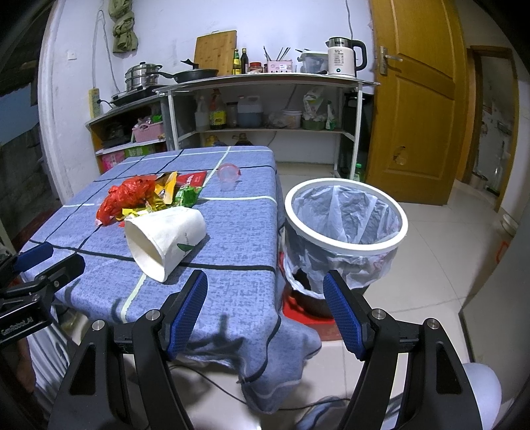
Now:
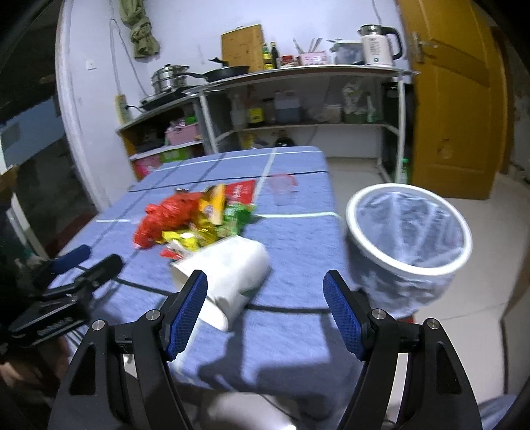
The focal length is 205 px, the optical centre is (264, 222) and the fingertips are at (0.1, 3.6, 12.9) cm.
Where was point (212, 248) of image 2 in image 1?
[158, 212]
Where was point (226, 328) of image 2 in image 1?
[164, 280]
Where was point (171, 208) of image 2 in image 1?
[130, 186]
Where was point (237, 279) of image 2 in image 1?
[176, 233]
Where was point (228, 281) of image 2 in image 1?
[168, 234]
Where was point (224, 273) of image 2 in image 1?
[166, 228]
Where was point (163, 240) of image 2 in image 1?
[121, 216]
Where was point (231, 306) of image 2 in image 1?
[169, 259]
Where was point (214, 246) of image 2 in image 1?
[160, 211]
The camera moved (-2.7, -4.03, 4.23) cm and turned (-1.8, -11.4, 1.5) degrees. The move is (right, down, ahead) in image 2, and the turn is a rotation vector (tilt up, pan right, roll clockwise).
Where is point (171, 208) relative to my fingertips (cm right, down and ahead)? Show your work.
Match in image 1: (130, 186)
Lens distortion: too large to triangulate
Depth: about 26.0 cm
Right of the camera: about -12.8 cm
Down from the camera: about -1.9 cm
From the fingertips = (right, down, depth) - fingertips = (-12.8, -1.9, 26.0) - (0.1, 3.6, 12.9) = (-12.9, -5.5, 13.1) cm
Between the fingers? no
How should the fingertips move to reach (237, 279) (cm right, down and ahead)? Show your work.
Match in image 1: (176, 233)
Lens distortion: small
Without the rotation = (176, 233) rotated by (1.8, 11.4, -1.5) degrees = (221, 228)
Shift in y = 228 - 279 = -51 px
Pixels from centre = 228 - 222 = 6 px
Depth = (focal length * move down - pixels from centre * move ahead) / shift = (205 * (-4.03) - 6 * 4.23) / (-51) = (-826.15 - 25.38) / (-51) = -851.53 / (-51) = 16.7 cm
Right of the camera: about -2.3 cm
Down from the camera: about 4.8 cm
From the fingertips = (right, down, depth) - fingertips = (-2.3, 4.8, 16.7) - (0.1, 3.6, 12.9) = (-2.4, 1.2, 3.8) cm
Between the fingers? no
